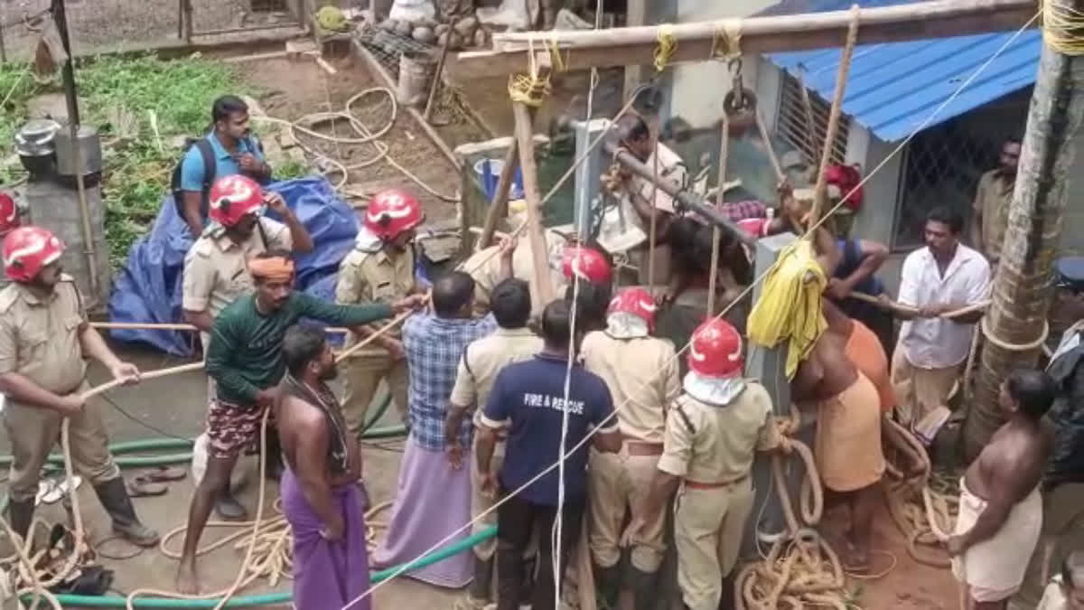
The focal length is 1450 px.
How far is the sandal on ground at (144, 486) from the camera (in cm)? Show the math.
Edges: (125, 485), (168, 486)
Real size ≈ 24.7 cm
Apparent size = √((168 - 125)² + (486 - 485)²) = 43 px
Depth = focal length · real size / apparent size = 1450 · 24.7 / 43 = 832.9 cm
